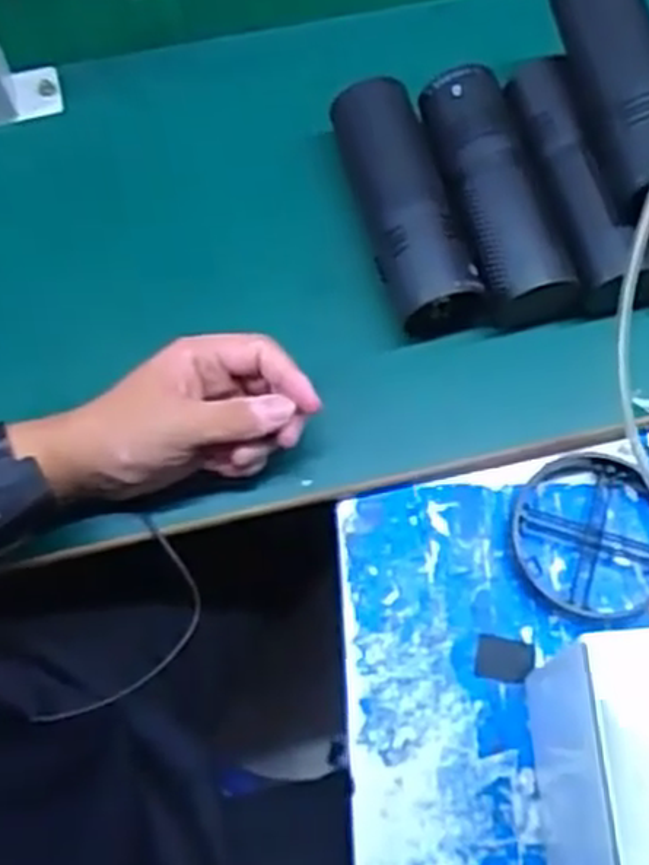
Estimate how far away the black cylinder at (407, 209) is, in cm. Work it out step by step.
Edges: (354, 84), (451, 332)
Actual size ≈ 16.7 cm
Size in the image = √((451 − 354)² + (332 − 84)²) = 266 px
Focal length ≈ 1000 px
Depth = focal length × actual size / size in the image = 1000 × 16.7 / 266 = 62.8 cm
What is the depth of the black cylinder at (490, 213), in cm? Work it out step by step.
Edges: (453, 69), (542, 323)
Actual size ≈ 17.2 cm
Size in the image = √((542 − 453)² + (323 − 69)²) = 269 px
Depth = focal length × actual size / size in the image = 1000 × 17.2 / 269 = 63.9 cm
